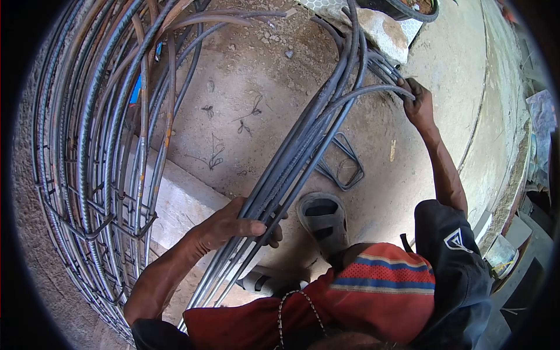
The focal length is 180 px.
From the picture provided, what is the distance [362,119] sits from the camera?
39.3cm

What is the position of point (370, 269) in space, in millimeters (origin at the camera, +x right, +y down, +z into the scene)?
(71, 82, 125)

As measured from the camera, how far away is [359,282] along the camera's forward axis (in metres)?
0.120

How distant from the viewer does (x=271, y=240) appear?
0.883 ft

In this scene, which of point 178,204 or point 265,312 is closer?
point 265,312

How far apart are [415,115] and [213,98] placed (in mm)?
411

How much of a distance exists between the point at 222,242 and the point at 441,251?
26.4cm

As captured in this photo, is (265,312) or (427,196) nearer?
(265,312)

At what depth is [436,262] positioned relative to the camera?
12.7 cm

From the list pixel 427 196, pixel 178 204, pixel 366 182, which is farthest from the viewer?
pixel 427 196

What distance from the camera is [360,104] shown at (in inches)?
15.05

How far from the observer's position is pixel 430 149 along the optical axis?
0.271 m

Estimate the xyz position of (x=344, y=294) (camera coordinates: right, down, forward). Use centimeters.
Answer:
(4.8, 10.2, 12.1)

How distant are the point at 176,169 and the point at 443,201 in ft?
1.869

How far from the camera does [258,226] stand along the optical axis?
18.4 centimetres

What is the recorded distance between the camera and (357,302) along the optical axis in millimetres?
113

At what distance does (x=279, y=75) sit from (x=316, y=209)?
0.328 m

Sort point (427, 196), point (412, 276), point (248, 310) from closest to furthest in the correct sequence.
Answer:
point (412, 276) < point (248, 310) < point (427, 196)

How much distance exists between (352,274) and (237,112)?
35.4cm

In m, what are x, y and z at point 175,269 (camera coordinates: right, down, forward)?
(-0.151, 0.131, 0.184)

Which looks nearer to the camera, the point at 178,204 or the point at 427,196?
the point at 178,204

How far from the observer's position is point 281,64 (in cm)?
33.2

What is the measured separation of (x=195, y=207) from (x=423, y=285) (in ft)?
1.264
